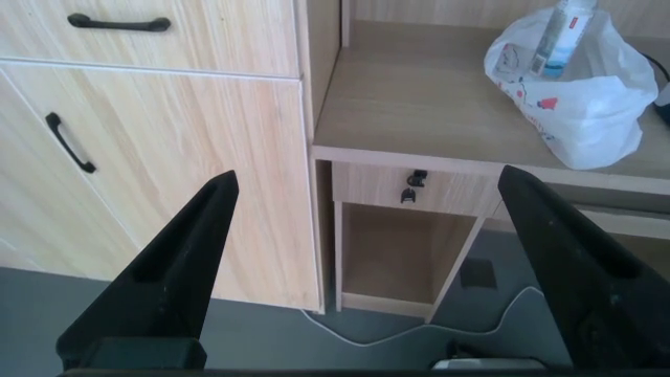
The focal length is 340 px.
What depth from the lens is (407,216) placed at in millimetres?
1087

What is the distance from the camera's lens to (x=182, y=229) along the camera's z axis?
0.327ft

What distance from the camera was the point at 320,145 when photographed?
20.20 inches

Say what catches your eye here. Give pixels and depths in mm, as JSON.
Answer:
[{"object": "bottle", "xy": [554, 38], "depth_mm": 527}, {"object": "cabinet", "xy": [157, 157], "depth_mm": 567}, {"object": "bag", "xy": [586, 100], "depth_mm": 441}]

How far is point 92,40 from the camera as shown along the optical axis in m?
0.427

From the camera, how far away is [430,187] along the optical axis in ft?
1.839

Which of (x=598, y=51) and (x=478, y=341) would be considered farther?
(x=478, y=341)

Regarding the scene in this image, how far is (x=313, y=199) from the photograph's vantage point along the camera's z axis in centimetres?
60.7

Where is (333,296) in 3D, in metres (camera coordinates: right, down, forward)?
(-0.001, 0.299, 1.028)

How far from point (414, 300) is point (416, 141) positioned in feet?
1.813

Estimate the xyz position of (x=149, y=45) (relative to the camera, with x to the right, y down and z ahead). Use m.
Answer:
(-0.228, -0.186, 0.423)

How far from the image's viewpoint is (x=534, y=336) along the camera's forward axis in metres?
0.967

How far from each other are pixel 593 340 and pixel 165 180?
2.095ft

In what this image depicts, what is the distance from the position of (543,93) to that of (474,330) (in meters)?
0.737

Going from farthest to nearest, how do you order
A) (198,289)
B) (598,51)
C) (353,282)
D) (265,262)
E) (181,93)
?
1. (353,282)
2. (265,262)
3. (598,51)
4. (181,93)
5. (198,289)

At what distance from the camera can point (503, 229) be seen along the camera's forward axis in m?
1.174

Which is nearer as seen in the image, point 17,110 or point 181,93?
point 181,93

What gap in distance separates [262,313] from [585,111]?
898 millimetres
